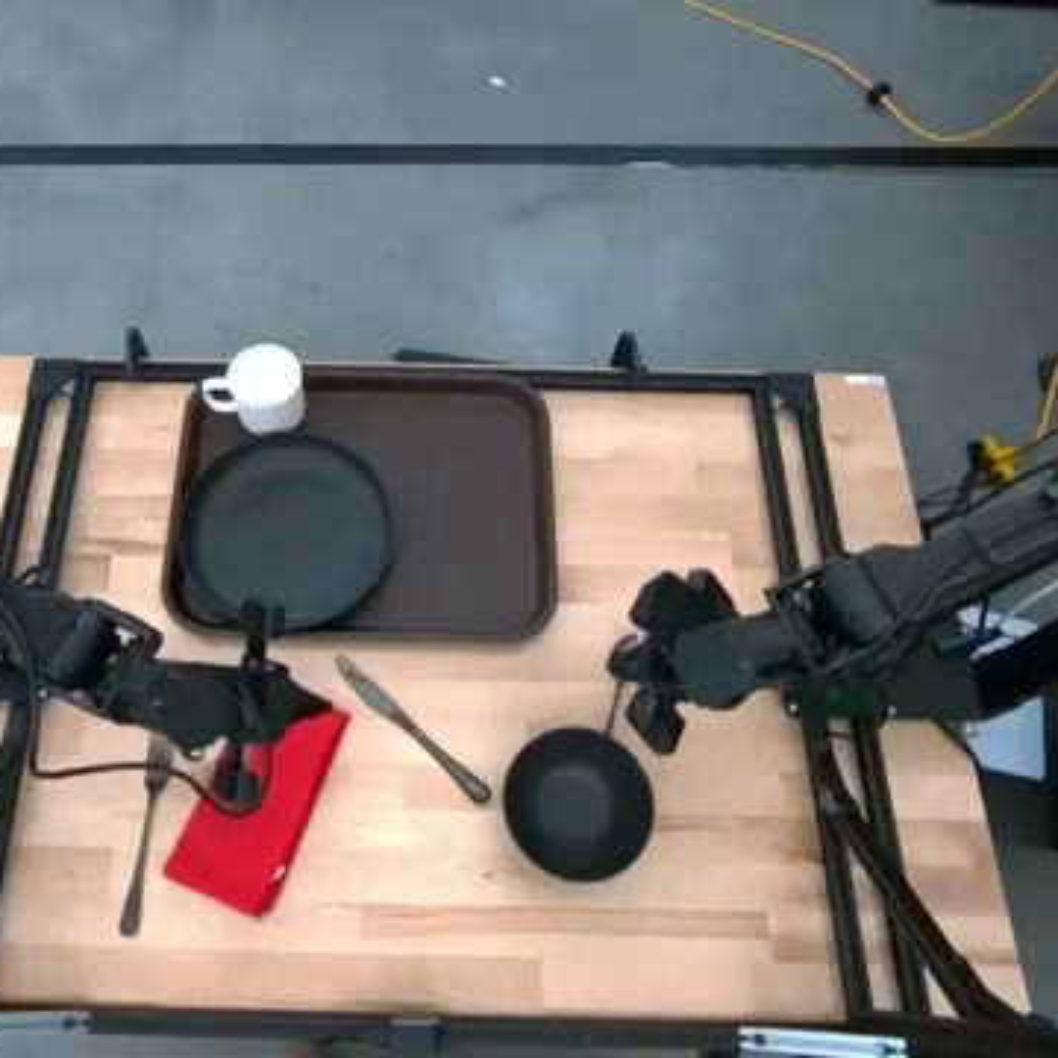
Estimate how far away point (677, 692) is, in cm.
80.5
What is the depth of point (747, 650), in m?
0.678
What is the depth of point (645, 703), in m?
0.778
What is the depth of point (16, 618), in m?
0.716
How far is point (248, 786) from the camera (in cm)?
80.6
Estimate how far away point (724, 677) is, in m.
0.691
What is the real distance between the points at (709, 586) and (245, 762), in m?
0.449
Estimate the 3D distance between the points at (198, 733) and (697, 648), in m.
0.381
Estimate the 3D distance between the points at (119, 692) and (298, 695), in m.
0.177
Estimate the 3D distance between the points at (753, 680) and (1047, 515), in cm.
24.9
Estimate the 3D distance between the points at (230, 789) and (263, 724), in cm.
9.3
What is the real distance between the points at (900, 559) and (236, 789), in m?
0.563
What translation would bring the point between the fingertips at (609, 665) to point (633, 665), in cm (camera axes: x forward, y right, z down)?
-4.6, 1.1, -0.7
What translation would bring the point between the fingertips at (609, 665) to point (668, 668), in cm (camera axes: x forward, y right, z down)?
-8.5, 3.2, -1.0
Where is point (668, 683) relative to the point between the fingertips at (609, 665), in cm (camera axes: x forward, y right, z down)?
-8.9, 3.1, 0.2
